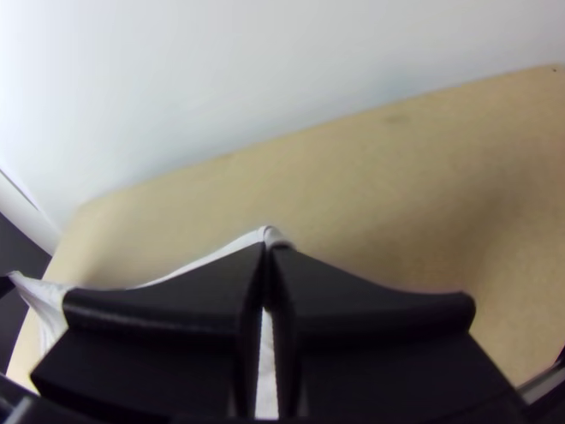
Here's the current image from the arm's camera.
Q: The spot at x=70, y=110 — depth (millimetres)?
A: 479 mm
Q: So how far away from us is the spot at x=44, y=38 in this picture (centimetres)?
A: 33.7 cm
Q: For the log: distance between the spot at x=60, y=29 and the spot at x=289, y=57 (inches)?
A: 16.4 in
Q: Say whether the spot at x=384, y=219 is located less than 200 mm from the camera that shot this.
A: nope
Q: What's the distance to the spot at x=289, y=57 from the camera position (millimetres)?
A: 377 mm
